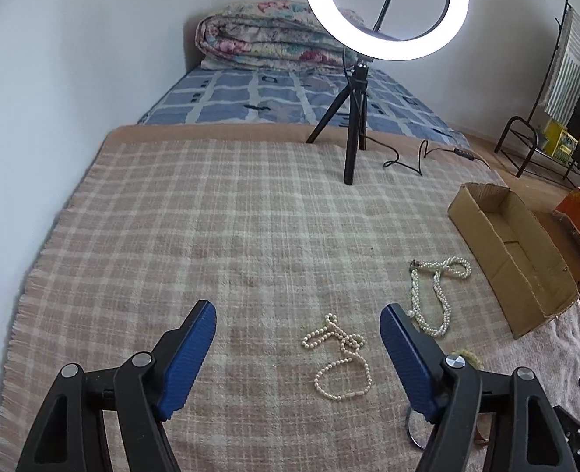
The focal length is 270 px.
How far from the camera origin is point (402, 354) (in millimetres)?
82

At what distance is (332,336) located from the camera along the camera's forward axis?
0.26 metres

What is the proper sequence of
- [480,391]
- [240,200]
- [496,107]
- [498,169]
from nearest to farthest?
[480,391] < [240,200] < [498,169] < [496,107]

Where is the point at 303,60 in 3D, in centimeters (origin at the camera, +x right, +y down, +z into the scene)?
(5.2, -73.8, 96.6)

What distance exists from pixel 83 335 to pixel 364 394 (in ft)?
0.98

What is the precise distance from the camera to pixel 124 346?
0.22m

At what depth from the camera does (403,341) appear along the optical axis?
82 millimetres

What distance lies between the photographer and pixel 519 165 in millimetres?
1499

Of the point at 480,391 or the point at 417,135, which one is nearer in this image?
the point at 480,391

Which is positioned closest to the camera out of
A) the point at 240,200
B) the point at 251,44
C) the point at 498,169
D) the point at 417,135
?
the point at 240,200

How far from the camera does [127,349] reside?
8.61 inches

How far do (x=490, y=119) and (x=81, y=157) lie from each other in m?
2.50

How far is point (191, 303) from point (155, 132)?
411 mm

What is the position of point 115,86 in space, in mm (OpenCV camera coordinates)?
(-394, -333, 444)

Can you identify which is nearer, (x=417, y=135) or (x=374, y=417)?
(x=374, y=417)

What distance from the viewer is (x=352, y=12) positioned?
818 millimetres

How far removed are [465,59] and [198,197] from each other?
2000mm

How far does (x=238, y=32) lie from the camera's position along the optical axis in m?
0.83

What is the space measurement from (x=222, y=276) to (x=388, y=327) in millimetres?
227

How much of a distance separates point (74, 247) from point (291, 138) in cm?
43.5

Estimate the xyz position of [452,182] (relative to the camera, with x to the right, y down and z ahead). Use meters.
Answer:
(0.349, -0.115, 0.497)

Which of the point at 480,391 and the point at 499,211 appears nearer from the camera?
the point at 480,391

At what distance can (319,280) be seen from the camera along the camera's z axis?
0.995 feet
